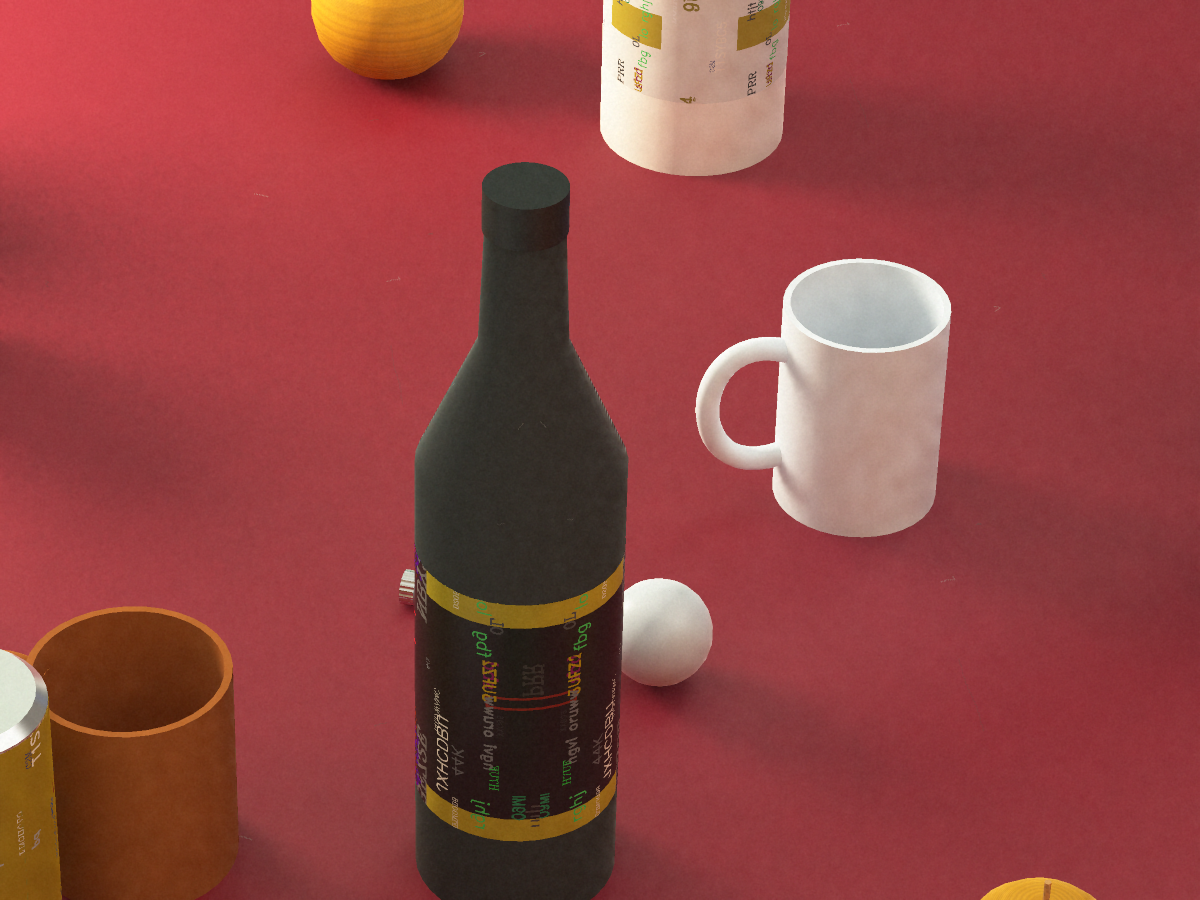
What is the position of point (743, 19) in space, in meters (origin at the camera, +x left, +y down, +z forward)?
(-0.066, -0.199, 1.969)

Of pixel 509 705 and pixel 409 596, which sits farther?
pixel 409 596

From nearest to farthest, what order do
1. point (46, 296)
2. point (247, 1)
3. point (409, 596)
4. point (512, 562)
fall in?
point (512, 562), point (409, 596), point (46, 296), point (247, 1)

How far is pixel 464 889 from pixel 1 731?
0.657 ft

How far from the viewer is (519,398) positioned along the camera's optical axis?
4.822ft

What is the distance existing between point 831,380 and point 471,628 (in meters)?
0.287

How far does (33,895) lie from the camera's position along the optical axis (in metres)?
1.526

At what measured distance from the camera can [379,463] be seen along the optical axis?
182.1 cm

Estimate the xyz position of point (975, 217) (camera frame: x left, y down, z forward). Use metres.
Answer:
(-0.176, -0.109, 1.990)

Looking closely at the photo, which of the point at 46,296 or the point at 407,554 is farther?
the point at 46,296

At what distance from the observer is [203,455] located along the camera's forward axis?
1823 mm

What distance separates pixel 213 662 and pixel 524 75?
0.570 meters

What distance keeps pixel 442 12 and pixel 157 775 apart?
600mm

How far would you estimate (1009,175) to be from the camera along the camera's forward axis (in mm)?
2021

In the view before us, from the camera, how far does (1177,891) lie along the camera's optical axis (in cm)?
161.1

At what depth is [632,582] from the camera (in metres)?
1.758

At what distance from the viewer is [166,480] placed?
1808 millimetres
